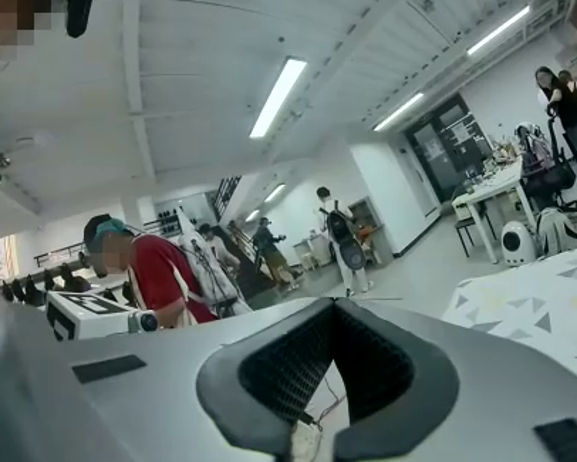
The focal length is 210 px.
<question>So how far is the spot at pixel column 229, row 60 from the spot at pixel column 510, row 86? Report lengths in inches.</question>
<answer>About 205.1in.</answer>
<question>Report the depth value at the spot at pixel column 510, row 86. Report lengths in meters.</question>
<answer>About 2.242m.</answer>
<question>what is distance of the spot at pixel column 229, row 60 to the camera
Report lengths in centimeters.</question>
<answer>About 174.9cm.</answer>
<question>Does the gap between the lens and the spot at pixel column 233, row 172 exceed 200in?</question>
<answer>No.</answer>
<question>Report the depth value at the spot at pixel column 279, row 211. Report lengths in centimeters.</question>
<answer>About 626.1cm.</answer>
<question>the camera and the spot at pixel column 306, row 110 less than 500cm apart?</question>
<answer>Yes.</answer>
